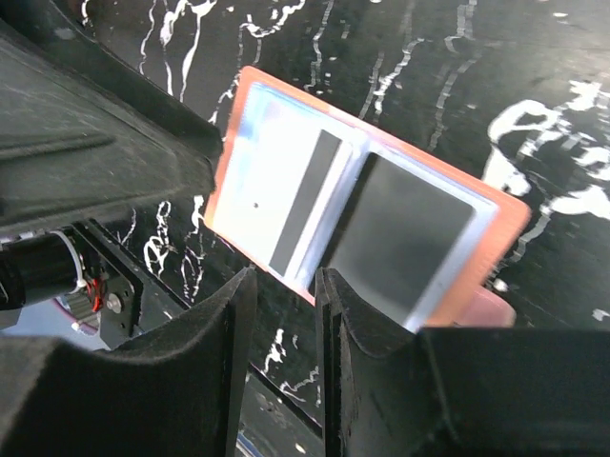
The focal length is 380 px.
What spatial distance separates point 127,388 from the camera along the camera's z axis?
4.3 cm

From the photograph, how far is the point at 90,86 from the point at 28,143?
25 mm

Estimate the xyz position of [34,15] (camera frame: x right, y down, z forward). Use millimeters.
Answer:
(-109, -87, 150)

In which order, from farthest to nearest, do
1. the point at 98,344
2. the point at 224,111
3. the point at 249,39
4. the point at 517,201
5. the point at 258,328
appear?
1. the point at 98,344
2. the point at 258,328
3. the point at 224,111
4. the point at 249,39
5. the point at 517,201

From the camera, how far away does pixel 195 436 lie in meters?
0.070

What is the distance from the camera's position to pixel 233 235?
232 millimetres

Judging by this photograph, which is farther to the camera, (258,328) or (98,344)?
(98,344)

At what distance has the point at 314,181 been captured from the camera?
0.190 metres

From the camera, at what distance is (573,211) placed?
13.8cm

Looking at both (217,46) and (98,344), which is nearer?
(217,46)

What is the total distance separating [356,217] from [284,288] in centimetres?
7.5

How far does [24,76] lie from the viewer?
0.104m

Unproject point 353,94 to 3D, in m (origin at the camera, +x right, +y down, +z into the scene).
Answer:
(0.023, -0.065, 0.178)

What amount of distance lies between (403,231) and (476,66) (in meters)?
0.073

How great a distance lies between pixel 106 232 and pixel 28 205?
25.0 centimetres

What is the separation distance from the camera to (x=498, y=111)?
0.145 metres

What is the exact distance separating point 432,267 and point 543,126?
7.0 cm

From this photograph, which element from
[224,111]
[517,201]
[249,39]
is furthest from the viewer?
[224,111]

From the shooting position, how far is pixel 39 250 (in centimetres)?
33.4

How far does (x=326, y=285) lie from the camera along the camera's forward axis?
126 millimetres

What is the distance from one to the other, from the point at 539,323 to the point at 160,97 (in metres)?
0.192

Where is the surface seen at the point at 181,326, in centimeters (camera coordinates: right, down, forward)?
(-2.7, 2.1, 8.2)

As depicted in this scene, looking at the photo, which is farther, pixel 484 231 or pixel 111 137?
pixel 484 231
